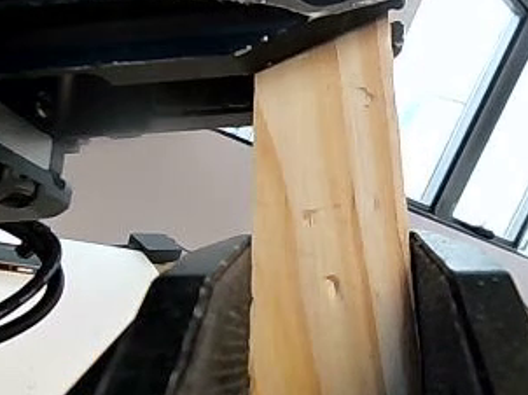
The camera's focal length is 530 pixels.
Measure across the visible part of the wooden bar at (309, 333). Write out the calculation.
Real size ~ 2.8 cm
Opposite edges: (251, 339), (412, 325)
Apparent size = sqrt((412 - 251)**2 + (339 - 325)**2) = 162 px
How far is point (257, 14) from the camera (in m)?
0.101
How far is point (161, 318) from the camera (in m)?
0.068
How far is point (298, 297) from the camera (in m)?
0.094
